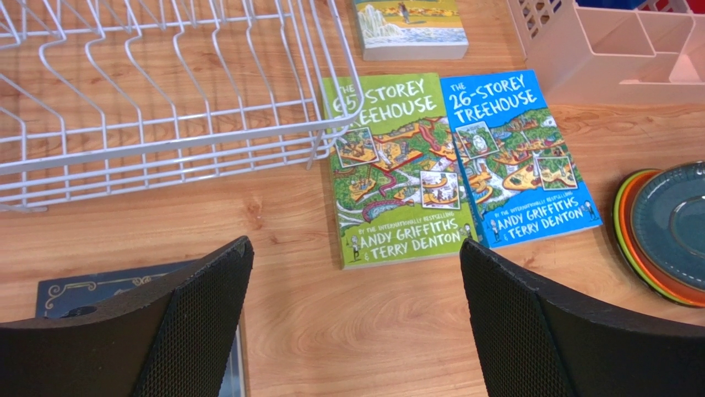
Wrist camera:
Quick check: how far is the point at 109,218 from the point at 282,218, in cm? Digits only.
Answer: 15.0
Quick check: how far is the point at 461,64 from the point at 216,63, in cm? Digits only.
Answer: 28.8
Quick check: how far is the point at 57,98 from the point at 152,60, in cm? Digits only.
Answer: 9.4
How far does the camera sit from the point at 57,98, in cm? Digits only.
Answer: 33.9
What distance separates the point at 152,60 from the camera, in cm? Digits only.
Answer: 37.0
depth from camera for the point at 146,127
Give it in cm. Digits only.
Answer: 34.5
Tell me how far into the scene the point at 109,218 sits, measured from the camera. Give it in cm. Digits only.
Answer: 31.3
